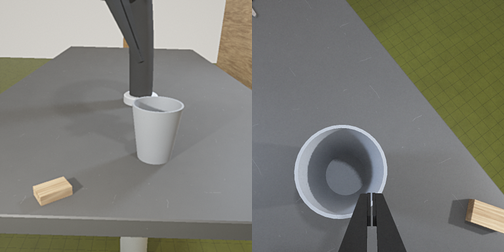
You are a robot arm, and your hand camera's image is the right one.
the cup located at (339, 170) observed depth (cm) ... 27
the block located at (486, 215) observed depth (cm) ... 27
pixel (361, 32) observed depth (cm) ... 34
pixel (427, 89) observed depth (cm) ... 103
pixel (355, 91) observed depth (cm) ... 31
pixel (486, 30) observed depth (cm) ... 115
